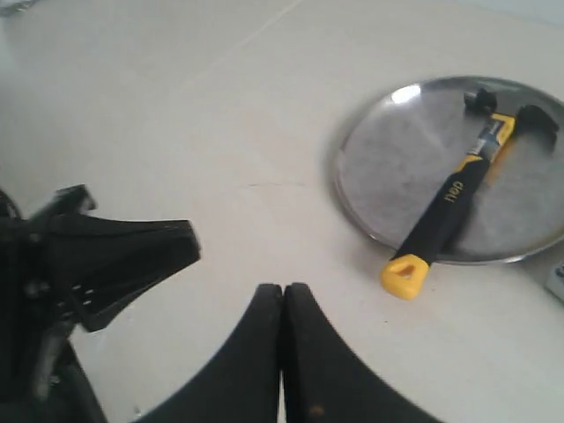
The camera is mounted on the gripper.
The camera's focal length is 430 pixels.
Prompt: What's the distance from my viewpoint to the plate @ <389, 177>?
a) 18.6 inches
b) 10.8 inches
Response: a

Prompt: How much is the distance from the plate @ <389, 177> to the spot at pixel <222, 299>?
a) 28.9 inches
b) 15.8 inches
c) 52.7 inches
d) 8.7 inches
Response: d

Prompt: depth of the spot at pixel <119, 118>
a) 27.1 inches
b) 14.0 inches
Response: a

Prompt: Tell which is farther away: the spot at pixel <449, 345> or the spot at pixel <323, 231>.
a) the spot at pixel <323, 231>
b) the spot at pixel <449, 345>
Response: a

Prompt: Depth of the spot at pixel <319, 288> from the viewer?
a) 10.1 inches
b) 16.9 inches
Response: b

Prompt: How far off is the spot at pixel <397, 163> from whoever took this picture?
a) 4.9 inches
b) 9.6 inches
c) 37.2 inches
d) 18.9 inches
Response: d

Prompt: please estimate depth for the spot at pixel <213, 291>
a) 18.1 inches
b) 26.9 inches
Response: a

